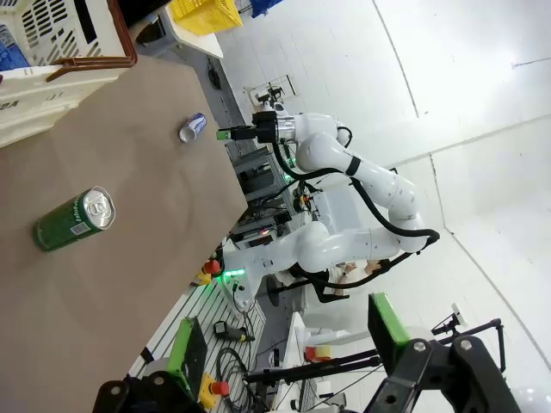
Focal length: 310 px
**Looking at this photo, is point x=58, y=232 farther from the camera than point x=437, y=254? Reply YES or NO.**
NO.

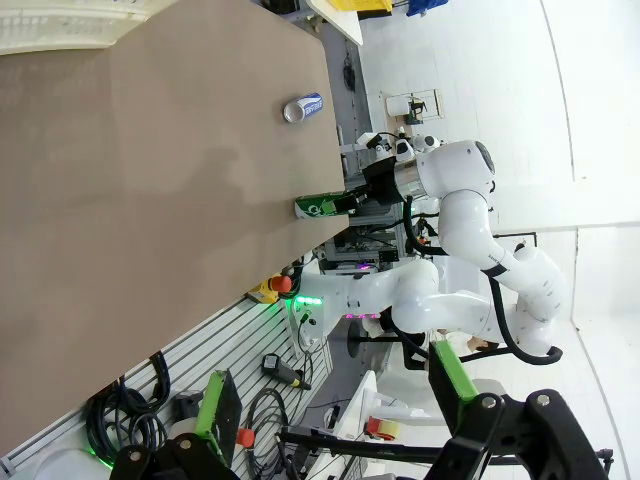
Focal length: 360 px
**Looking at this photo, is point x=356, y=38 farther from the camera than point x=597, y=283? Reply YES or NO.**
NO.

